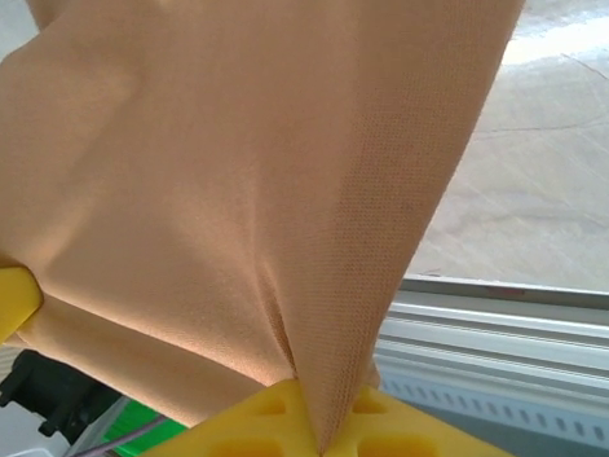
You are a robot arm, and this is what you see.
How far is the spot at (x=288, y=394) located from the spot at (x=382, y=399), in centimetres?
about 1.5 cm

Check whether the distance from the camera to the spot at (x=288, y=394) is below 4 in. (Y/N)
Y

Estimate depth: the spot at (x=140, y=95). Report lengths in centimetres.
about 15.5 cm

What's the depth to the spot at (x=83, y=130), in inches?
about 6.5 in

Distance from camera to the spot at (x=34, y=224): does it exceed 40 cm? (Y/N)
N

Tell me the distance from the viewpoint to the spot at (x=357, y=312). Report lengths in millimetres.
about 76 mm

